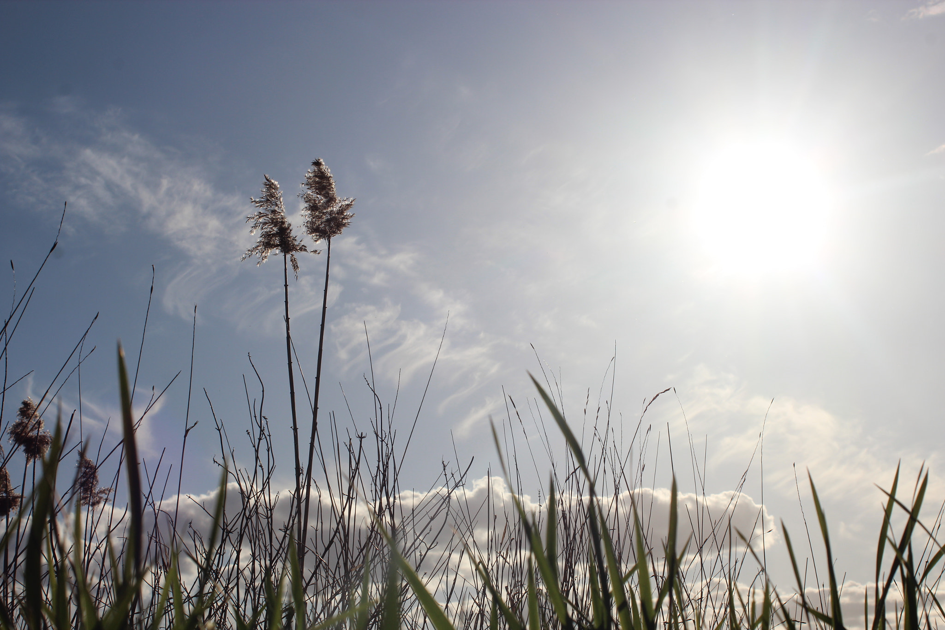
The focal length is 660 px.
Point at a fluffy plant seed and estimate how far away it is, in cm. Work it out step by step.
Location: (272, 227)
Edge pixels: (263, 176), (296, 277)
Span in pixels = sqrt((296 - 263)**2 + (277 - 176)**2) = 106 px
Physical span ~ 25.1 cm
Distance = focal length * physical span / span in pixels = 660 * 25.1 / 106 = 156.3 cm
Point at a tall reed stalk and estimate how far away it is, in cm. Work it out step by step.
Location: (321, 229)
Edge pixels: (304, 569), (324, 164)
Span in pixels = sqrt((324 - 304)**2 + (569 - 164)**2) = 405 px
Physical span ~ 93.6 cm
Distance = focal length * physical span / span in pixels = 660 * 93.6 / 405 = 152.5 cm
